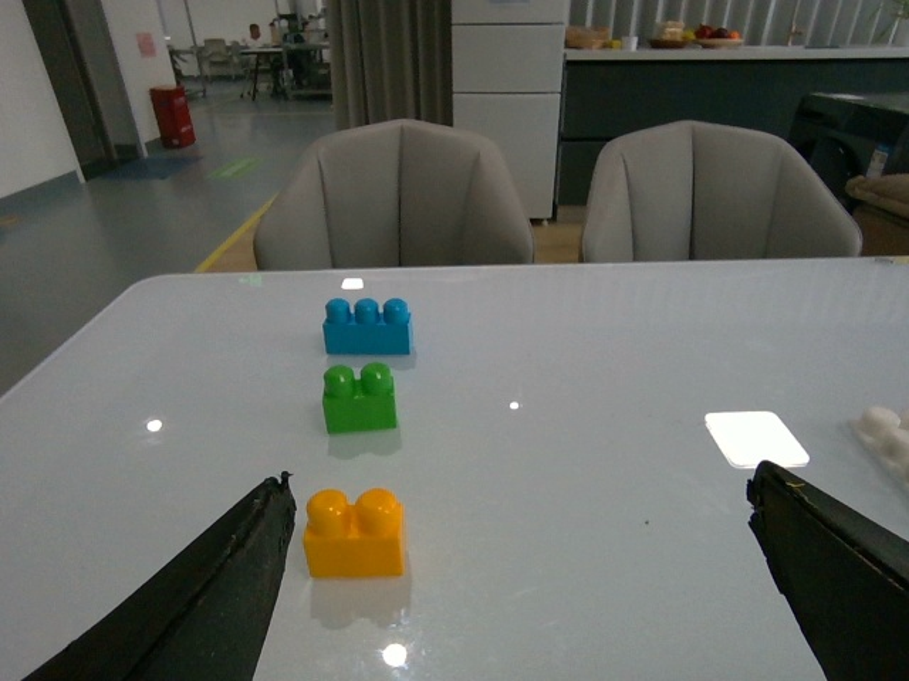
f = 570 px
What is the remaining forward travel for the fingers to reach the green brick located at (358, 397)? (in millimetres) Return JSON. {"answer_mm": 333}
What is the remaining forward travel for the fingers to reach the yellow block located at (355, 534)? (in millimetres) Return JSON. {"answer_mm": 180}
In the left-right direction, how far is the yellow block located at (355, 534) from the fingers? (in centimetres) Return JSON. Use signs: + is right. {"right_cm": -7.2}
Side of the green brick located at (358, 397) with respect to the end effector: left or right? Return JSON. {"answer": "left"}
